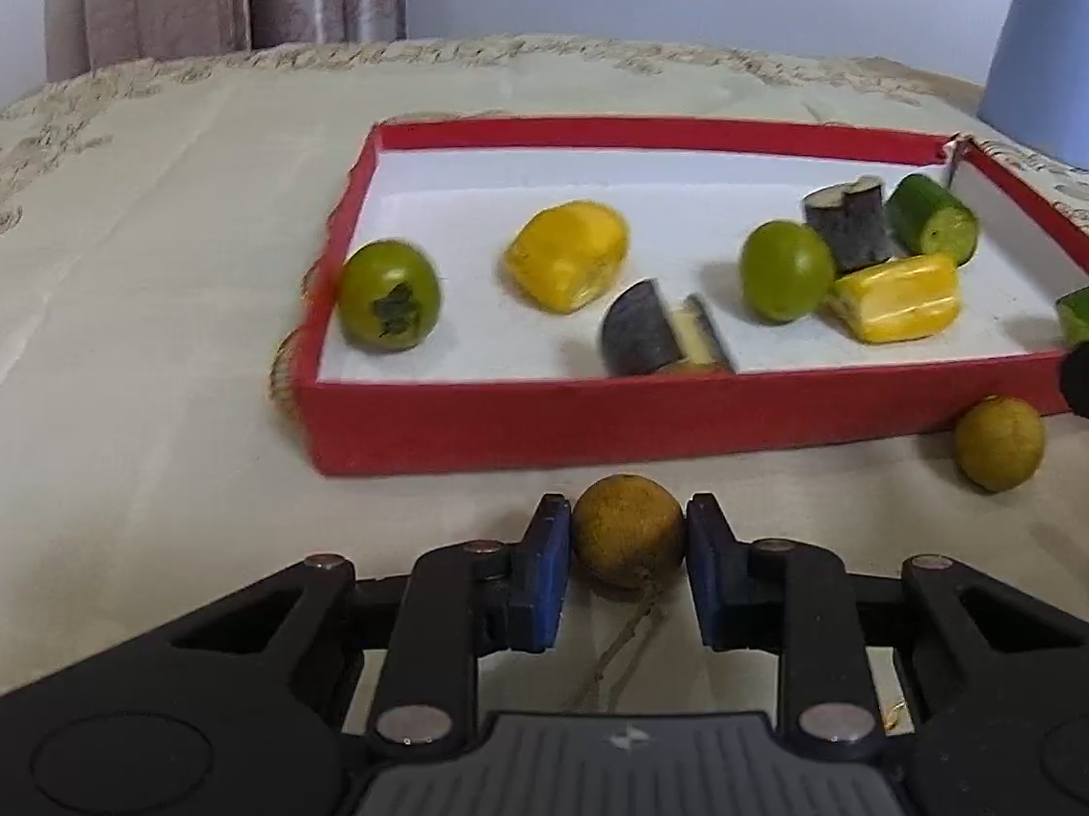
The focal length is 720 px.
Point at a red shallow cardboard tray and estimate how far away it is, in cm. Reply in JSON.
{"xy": [507, 383], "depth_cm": 17.0}
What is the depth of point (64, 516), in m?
0.152
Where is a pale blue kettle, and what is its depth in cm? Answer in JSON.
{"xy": [1075, 66], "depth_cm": 48.8}
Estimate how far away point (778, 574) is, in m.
0.100
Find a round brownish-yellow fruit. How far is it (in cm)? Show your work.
Location: (625, 522)
Edges: (628, 474), (628, 590)
Apparent size = 590 − 474 = 116 px
Actual size ≈ 2.5 cm
Depth = focal length × actual size ÷ apparent size = 720 × 2.5 ÷ 116 = 15.5 cm
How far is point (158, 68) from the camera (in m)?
0.500
